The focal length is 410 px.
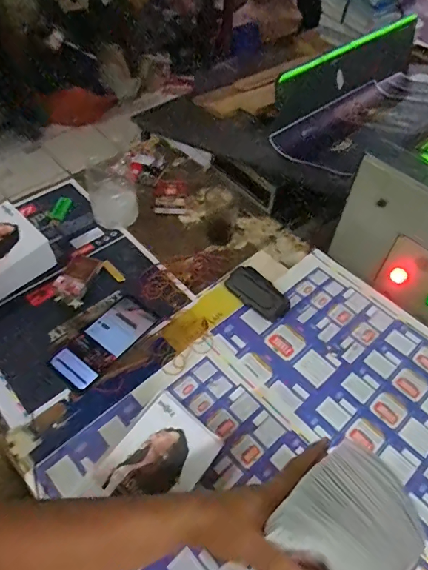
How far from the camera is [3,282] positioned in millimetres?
668

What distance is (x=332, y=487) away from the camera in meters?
0.368

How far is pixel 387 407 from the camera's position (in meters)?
0.607

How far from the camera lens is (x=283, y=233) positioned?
829 mm

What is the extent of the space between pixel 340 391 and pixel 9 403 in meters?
0.482

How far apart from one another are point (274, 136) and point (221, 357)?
2.261 feet

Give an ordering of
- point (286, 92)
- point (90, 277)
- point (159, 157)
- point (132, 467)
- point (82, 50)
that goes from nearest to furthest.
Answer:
point (132, 467) < point (90, 277) < point (159, 157) < point (286, 92) < point (82, 50)

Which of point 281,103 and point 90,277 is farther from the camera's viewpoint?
point 281,103

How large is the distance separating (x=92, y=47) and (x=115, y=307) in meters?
2.176

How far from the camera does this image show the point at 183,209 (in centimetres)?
83.6

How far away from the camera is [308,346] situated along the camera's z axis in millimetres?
665

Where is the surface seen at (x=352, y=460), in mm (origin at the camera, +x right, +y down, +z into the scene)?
(127, 162, 382)

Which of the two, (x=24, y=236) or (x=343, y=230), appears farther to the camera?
(x=343, y=230)

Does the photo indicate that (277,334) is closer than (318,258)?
Yes

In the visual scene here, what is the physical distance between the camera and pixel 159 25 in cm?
236.9

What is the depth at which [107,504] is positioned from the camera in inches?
15.51

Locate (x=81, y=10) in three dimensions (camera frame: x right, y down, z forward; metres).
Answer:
(-0.675, -1.401, 2.113)

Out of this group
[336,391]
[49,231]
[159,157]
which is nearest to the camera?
[336,391]

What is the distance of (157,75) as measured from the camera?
247.4 cm

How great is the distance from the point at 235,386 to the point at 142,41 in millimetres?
2373

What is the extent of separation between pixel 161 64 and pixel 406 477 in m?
2.536

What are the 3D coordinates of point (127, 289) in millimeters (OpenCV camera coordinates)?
(-148, 8, 708)

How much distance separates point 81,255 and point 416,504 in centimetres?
64.5
